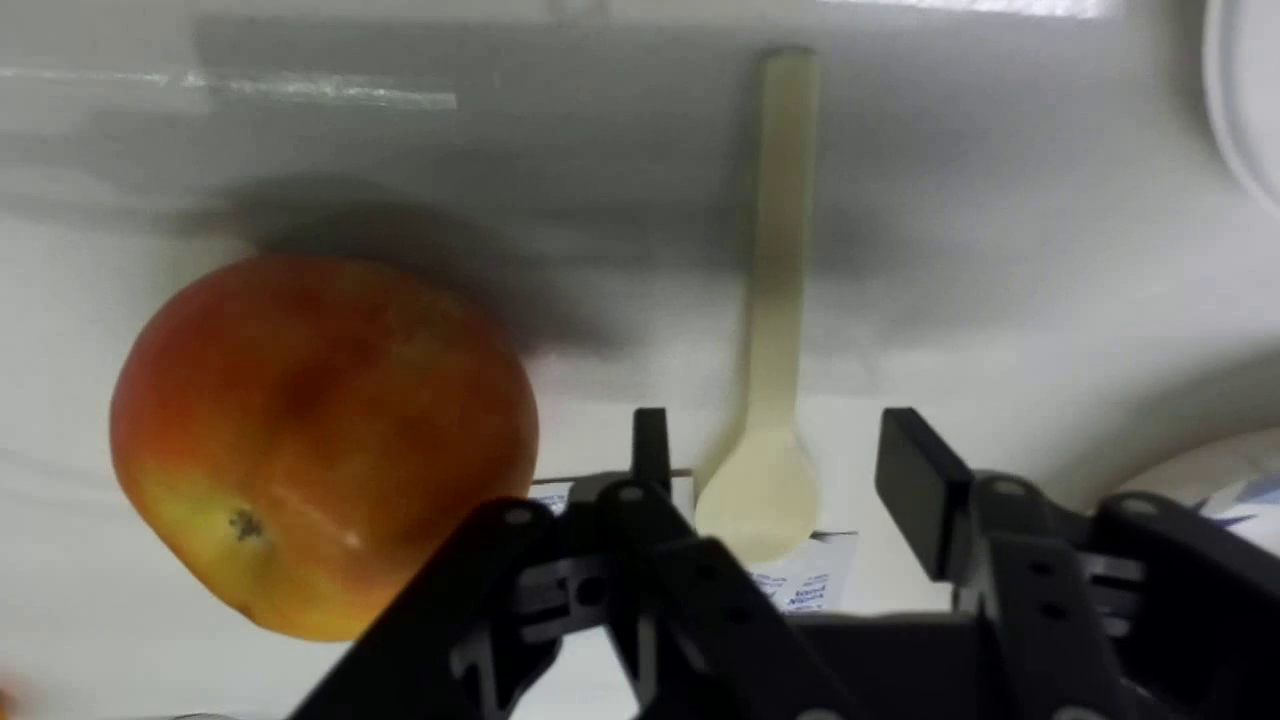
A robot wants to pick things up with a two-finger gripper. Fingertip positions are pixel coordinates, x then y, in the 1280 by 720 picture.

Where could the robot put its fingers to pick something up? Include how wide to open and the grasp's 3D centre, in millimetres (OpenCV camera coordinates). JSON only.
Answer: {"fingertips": [[126, 251], [445, 530]], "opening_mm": 82, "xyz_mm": [-61, 10, 137]}

